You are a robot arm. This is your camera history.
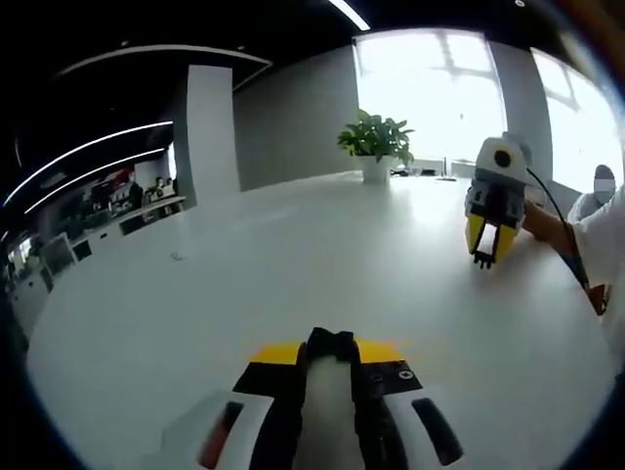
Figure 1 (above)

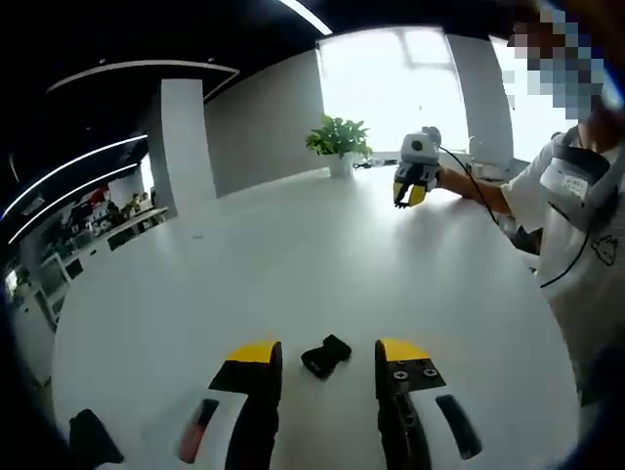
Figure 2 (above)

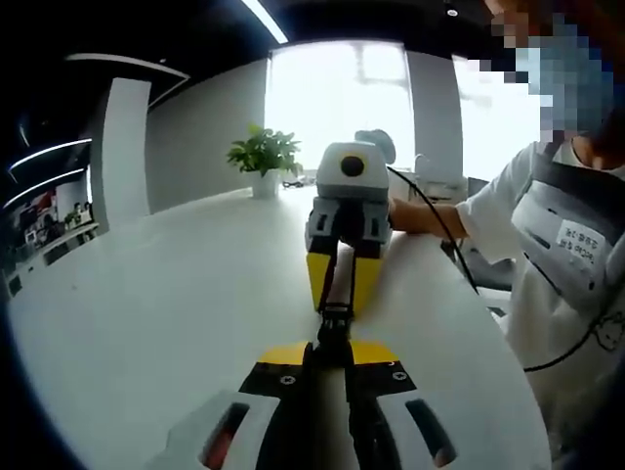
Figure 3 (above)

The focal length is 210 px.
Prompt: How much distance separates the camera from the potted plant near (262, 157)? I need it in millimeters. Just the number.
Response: 872

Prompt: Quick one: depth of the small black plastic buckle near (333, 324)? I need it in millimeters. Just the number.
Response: 137

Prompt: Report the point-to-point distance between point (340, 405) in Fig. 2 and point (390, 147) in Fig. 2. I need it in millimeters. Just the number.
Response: 2659

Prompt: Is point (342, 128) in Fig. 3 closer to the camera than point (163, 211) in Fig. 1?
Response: Yep

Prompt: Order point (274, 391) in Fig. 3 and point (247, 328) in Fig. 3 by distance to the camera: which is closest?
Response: point (274, 391) in Fig. 3

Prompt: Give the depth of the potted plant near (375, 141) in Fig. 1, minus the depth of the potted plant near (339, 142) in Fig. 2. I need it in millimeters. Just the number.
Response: -193

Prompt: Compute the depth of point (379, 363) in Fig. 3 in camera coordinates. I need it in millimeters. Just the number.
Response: 77

